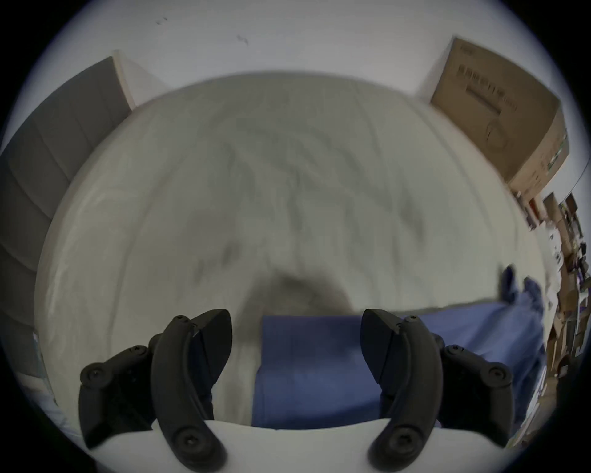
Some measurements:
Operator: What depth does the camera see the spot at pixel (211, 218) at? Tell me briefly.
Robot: About 5.4 inches.
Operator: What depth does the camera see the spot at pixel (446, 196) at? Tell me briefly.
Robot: About 6.6 inches.
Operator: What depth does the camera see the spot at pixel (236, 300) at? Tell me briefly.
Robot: About 4.3 inches.
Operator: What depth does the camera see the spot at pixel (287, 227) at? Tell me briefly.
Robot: About 5.4 inches.
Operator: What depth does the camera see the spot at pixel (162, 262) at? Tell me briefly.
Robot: About 4.6 inches.
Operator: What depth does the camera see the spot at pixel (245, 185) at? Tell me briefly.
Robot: About 6.1 inches.
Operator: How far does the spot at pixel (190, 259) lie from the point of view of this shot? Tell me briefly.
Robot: 4.7 inches.
